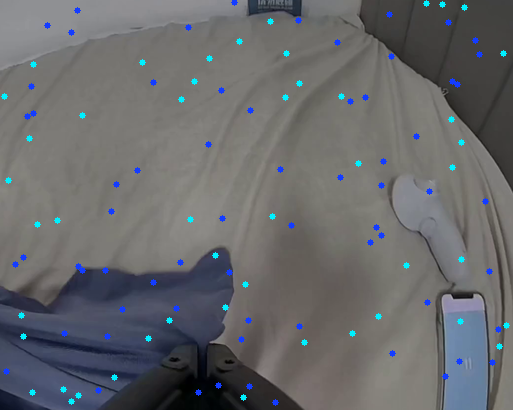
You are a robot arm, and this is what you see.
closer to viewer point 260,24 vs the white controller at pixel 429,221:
the white controller at pixel 429,221
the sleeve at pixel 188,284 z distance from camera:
24.6 cm
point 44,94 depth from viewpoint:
48.5 cm
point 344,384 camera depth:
20.3 cm
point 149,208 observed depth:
30.0 cm
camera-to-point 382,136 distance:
37.5 cm
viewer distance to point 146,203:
30.3 cm
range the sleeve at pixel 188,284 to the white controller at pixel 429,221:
26.3 cm
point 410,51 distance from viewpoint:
51.3 cm
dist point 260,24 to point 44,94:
59.2 cm
